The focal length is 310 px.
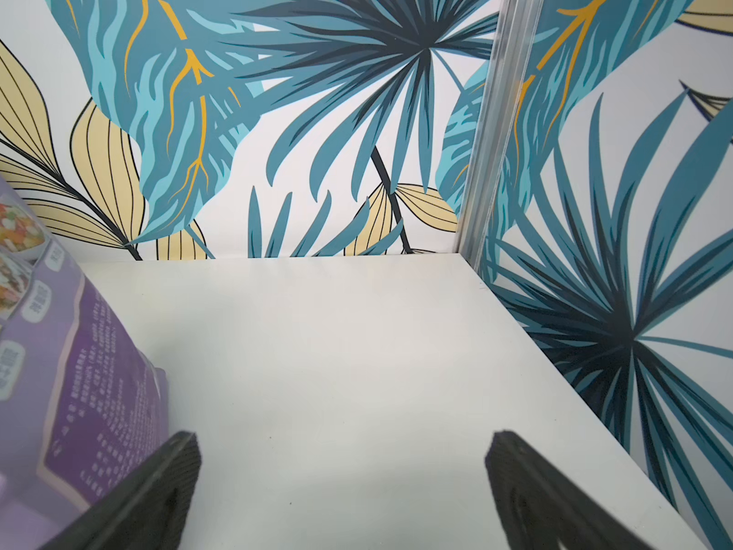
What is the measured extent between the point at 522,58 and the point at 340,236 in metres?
0.33

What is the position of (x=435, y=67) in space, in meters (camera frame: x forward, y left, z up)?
(0.426, -0.093, 0.265)

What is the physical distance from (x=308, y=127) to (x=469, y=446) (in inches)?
15.83

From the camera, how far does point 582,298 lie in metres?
0.35

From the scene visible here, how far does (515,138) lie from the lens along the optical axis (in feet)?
1.44

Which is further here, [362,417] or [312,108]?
[312,108]

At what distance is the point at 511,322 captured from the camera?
379mm

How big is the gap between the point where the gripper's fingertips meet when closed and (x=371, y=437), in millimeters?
167

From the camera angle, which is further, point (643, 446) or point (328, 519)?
point (643, 446)

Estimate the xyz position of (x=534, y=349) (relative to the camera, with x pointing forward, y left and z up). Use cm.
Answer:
(34.4, -17.7, -7.4)

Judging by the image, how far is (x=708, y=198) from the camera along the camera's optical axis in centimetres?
23.8

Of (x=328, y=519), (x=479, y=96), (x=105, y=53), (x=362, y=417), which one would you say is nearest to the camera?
(x=328, y=519)

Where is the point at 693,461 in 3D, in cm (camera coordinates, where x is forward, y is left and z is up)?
(25.6, -24.7, -13.2)

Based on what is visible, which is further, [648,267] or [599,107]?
[599,107]

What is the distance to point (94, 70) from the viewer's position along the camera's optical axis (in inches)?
13.87

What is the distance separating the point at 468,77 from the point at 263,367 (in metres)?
0.44

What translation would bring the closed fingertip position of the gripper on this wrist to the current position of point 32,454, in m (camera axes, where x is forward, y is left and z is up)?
(0.009, 0.116, -0.013)

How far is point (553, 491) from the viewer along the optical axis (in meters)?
0.07

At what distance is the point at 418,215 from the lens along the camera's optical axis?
20.57 inches

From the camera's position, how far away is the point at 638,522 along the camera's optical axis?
0.709 ft

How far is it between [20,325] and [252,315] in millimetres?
237

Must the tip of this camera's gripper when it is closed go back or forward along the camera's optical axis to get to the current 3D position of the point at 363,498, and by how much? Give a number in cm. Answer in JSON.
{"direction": "forward", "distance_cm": 11.5}

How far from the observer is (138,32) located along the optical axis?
34.6 cm

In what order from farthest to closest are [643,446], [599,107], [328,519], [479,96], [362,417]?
[479,96], [599,107], [643,446], [362,417], [328,519]

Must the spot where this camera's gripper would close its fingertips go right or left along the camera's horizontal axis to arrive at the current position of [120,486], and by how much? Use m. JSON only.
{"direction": "left", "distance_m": 0.050}

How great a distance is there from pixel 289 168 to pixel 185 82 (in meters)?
0.16

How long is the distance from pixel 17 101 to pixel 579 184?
67.0 cm
